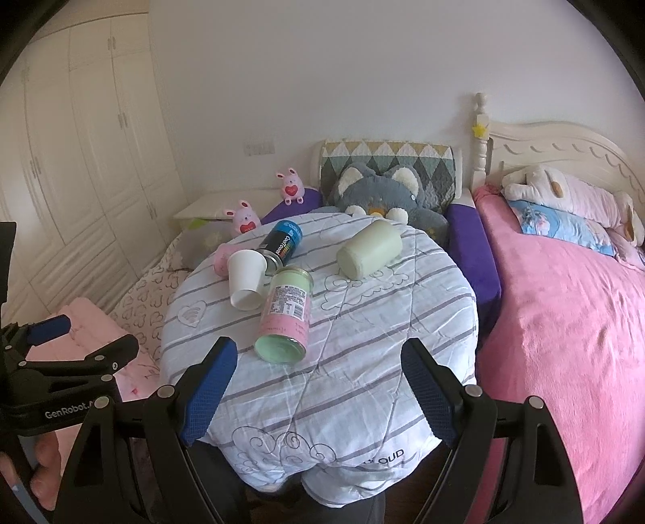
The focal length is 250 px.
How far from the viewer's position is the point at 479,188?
38.45 inches

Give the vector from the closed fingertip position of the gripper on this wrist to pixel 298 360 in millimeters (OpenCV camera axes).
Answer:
(-25, 69, 172)

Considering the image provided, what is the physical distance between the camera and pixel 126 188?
1369 millimetres

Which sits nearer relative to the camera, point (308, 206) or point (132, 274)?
point (308, 206)

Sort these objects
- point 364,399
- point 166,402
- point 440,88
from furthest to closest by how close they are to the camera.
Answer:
point 440,88, point 364,399, point 166,402

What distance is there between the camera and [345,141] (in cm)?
111.8

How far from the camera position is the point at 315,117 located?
3.815ft

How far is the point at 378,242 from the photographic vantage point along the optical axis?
0.402m

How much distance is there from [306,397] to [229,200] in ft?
5.149

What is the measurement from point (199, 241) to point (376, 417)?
1275mm

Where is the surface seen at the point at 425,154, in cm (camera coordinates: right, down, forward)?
(48.4, -55.1, 95.1)

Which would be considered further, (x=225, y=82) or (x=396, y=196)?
(x=225, y=82)

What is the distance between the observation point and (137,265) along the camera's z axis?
5.237 feet

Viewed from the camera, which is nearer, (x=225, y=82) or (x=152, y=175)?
(x=225, y=82)

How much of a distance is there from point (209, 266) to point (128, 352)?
40.7 centimetres

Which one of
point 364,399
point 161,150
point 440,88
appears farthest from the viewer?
point 161,150

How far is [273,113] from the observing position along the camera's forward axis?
4.012ft

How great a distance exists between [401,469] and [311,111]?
1475 mm

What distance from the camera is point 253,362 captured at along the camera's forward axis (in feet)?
1.031

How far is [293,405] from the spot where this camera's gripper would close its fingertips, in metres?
0.172

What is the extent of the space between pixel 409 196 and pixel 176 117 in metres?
1.816

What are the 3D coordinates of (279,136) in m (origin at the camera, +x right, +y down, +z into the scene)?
(-0.228, -0.840, 1.307)

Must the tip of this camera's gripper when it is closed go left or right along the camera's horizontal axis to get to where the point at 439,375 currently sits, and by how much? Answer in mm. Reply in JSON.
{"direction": "right", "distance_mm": 45}

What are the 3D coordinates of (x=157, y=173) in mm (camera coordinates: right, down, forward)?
(-1303, -838, 1597)

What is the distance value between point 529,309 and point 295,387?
1.956ft

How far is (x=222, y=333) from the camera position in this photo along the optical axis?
356 millimetres

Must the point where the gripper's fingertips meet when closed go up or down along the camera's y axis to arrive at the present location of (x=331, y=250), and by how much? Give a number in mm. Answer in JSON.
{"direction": "up", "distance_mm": 90}
